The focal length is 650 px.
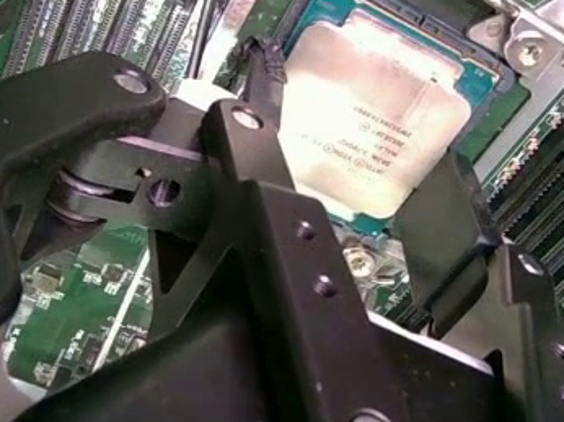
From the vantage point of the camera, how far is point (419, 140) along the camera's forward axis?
0.150 metres

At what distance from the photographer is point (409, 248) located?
5.89 inches

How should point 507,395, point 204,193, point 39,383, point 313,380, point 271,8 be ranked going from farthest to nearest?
point 39,383 → point 271,8 → point 204,193 → point 507,395 → point 313,380

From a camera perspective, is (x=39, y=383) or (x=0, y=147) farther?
(x=39, y=383)

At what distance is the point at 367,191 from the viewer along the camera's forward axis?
15.9 centimetres

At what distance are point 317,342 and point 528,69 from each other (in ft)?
0.313

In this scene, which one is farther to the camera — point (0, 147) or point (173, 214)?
point (173, 214)

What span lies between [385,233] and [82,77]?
9.2 cm

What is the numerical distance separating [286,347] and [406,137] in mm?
88

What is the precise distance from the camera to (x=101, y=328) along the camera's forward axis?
0.679 feet

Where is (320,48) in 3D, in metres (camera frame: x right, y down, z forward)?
(0.008, -0.035, 0.138)

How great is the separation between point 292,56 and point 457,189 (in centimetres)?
4.6

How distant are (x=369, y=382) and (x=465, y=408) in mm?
22

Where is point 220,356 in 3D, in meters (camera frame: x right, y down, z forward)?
(-0.007, 0.017, 0.075)

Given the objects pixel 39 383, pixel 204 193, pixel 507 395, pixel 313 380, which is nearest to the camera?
pixel 313 380

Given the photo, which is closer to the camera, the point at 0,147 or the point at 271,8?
the point at 0,147

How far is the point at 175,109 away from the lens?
0.122 m

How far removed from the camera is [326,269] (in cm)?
8.6

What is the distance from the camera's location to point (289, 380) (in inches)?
2.81

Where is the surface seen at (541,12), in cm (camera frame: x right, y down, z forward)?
(5.6, -4.3, 13.6)

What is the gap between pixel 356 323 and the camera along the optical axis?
3.15 inches

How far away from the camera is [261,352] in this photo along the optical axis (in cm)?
7.8

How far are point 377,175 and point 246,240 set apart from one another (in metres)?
0.073
